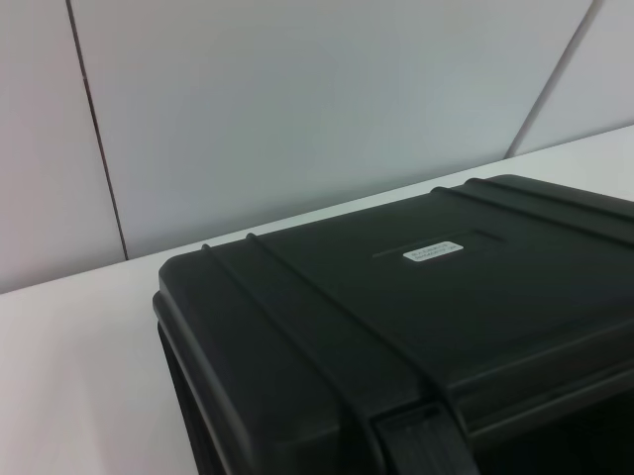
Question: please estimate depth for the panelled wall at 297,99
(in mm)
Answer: It's roughly 510 mm from the lens.

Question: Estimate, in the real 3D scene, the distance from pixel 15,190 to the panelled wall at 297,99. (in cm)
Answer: That's roughly 23.1 cm.

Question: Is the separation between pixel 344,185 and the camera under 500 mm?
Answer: no

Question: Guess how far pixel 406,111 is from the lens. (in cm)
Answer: Estimated at 58.5 cm.

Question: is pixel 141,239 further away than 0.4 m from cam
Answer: yes

